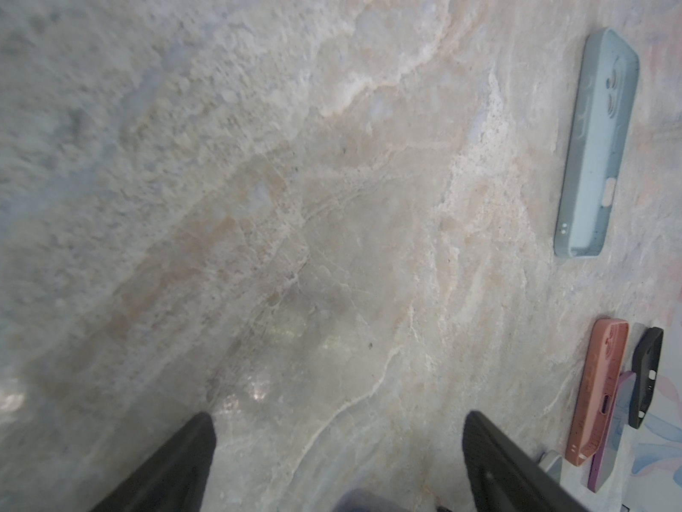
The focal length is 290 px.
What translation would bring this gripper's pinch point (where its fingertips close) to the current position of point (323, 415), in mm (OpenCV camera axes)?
(-6, 12, 29)

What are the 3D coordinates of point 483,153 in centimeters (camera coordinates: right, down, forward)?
(7.8, -5.2, 15.9)

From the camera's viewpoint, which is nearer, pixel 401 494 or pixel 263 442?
pixel 263 442

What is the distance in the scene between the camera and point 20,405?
2.76 inches

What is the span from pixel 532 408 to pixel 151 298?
29.0cm

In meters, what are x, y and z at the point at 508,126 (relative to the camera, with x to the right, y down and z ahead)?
(0.096, -0.069, 0.167)

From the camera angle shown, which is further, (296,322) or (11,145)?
(296,322)

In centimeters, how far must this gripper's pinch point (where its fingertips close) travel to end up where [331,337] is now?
3.4

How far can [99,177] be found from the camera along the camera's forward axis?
0.073 meters

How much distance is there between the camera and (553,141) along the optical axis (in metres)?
0.198

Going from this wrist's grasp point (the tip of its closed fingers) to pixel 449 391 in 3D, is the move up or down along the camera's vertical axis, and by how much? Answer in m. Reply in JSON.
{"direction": "down", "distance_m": 0.023}

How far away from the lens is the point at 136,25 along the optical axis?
0.074 m

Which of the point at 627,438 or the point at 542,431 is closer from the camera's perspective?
the point at 542,431

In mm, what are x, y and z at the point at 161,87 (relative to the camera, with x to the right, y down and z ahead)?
(-49, -43, 78)

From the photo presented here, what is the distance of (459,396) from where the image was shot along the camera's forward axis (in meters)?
0.177

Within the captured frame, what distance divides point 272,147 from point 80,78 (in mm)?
49

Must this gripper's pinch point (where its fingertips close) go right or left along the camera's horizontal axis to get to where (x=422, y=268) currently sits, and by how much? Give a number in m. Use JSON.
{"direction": "right", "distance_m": 0.043}

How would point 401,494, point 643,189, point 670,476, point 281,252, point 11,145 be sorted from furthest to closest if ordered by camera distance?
1. point 670,476
2. point 643,189
3. point 401,494
4. point 281,252
5. point 11,145

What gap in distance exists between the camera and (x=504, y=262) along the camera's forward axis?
0.185 metres

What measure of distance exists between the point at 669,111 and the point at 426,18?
15.83 inches

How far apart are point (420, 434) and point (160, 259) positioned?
0.156m

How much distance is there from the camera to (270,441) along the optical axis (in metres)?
0.110

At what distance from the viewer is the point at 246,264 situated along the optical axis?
97 millimetres

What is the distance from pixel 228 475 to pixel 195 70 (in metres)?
0.126

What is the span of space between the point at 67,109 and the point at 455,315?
0.175m

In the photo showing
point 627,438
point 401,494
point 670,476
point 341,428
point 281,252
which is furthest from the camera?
point 670,476

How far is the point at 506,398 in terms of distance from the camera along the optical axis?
211 millimetres
